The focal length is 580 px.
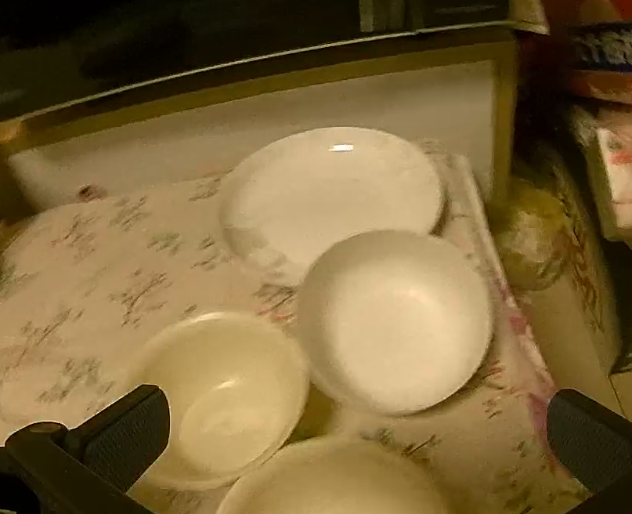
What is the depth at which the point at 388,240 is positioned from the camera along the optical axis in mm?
336

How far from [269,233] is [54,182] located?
0.236 meters

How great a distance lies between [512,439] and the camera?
292mm

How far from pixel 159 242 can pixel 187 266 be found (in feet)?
0.136

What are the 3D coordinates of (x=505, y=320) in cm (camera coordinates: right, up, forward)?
(11.8, -4.0, 34.7)

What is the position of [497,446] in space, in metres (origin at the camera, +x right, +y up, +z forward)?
(0.097, -0.103, 0.292)

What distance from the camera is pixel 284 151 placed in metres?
0.476

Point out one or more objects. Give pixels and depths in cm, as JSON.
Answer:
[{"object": "white plate", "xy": [331, 190], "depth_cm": 46.6}, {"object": "white bowl", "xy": [395, 319], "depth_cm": 35.0}, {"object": "cream bowl", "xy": [223, 393], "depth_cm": 34.9}]

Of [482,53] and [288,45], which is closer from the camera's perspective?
[288,45]

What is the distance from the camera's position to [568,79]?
2.089ft

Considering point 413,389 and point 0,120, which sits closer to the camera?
point 413,389

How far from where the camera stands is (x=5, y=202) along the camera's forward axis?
50.7 centimetres

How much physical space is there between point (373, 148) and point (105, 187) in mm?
256

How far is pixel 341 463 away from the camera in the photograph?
270 mm

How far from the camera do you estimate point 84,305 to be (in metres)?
0.420

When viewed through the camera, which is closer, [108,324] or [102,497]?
[102,497]

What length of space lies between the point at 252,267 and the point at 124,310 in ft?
0.330

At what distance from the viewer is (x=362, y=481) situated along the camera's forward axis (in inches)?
10.64
